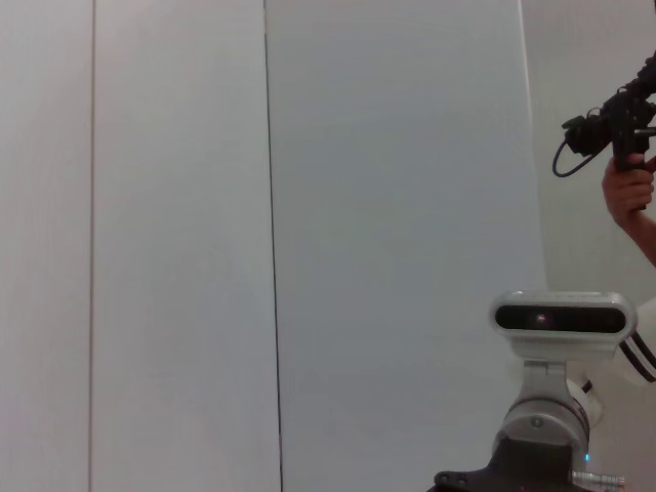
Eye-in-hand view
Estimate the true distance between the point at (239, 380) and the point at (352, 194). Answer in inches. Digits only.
11.8
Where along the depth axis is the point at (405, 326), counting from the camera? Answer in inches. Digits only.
32.9
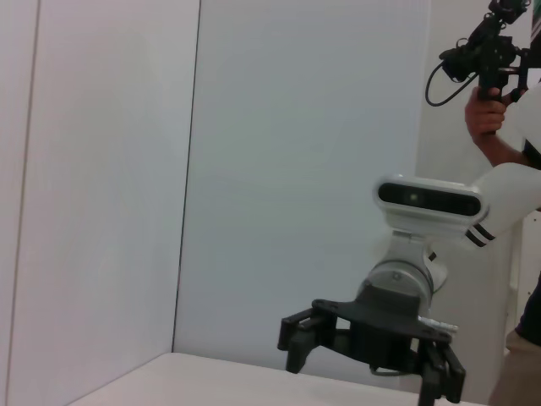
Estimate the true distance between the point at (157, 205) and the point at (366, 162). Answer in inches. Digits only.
12.9
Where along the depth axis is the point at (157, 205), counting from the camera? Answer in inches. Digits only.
30.6
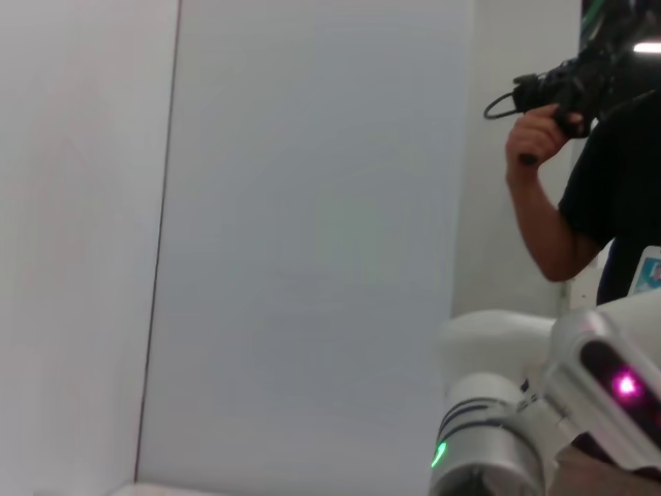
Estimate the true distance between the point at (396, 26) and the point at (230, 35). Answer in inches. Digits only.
8.0
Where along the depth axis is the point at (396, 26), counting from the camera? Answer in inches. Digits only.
30.2
